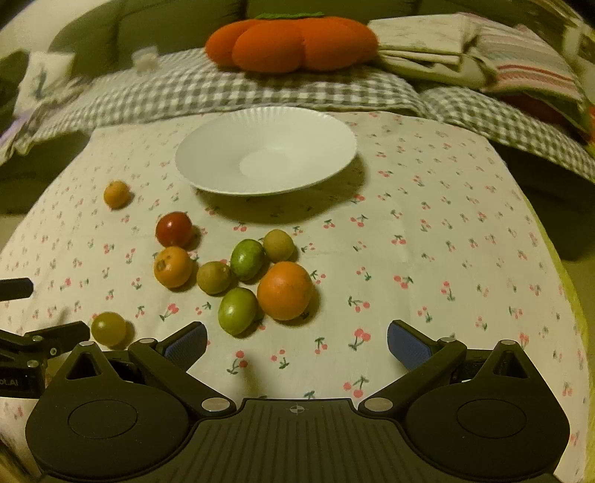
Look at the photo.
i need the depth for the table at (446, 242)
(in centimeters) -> ~24.9 cm.
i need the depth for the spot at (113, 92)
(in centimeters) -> ~45.7 cm.
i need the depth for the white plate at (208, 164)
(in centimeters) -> ~30.2 cm.
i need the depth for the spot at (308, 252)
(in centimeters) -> ~24.2 cm.
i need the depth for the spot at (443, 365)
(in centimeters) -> ~7.2 cm.
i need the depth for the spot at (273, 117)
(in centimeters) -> ~35.7 cm.
